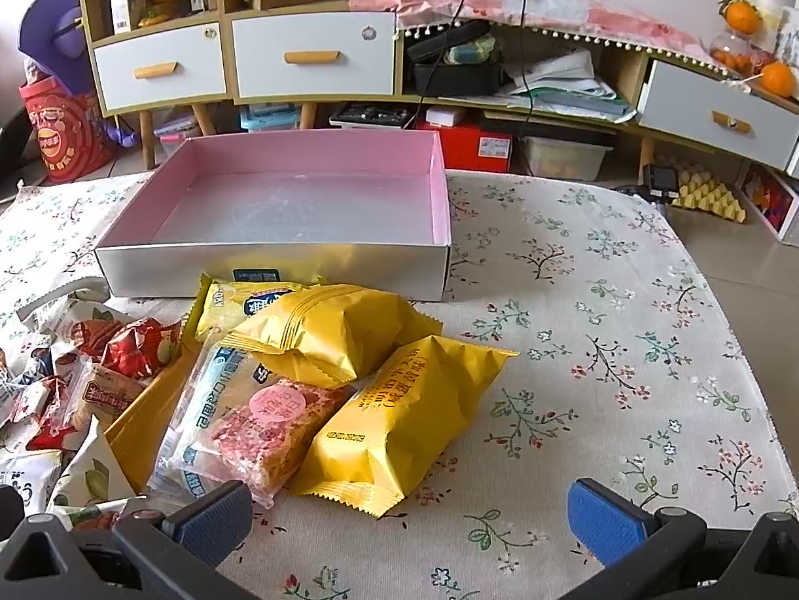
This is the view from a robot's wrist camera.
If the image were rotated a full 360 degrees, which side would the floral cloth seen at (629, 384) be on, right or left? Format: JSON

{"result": "right"}

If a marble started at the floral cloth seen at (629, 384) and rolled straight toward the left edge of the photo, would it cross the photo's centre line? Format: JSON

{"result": "yes"}

